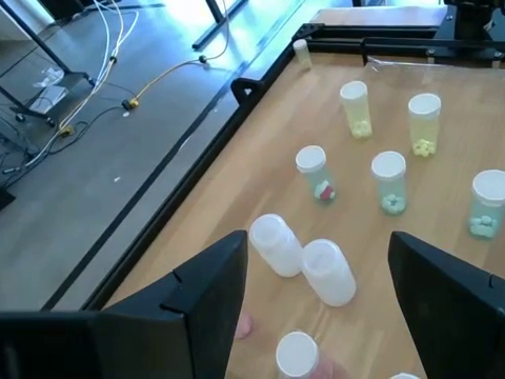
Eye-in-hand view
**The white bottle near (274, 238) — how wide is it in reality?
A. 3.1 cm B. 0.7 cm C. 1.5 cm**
A

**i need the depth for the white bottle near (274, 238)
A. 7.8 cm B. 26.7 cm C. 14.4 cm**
B

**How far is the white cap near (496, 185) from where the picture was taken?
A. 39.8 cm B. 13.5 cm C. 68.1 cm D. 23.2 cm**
D

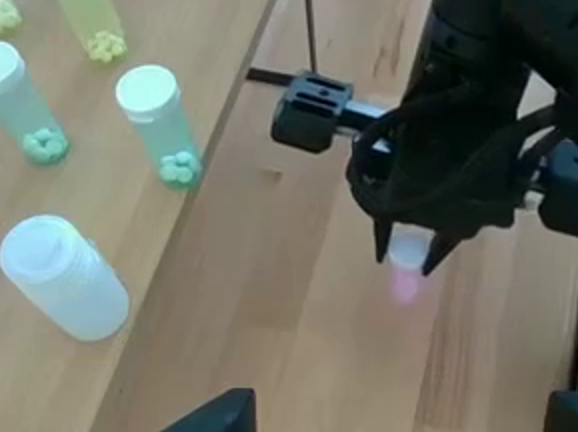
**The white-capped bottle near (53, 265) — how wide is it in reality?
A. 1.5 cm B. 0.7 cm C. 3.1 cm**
C

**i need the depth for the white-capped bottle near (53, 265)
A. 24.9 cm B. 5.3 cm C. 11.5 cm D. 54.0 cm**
A

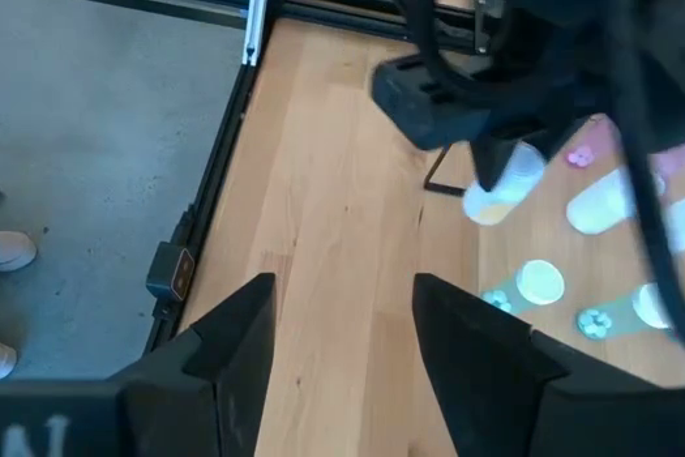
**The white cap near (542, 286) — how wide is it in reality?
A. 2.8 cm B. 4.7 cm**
A

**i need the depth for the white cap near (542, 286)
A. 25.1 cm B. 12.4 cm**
A

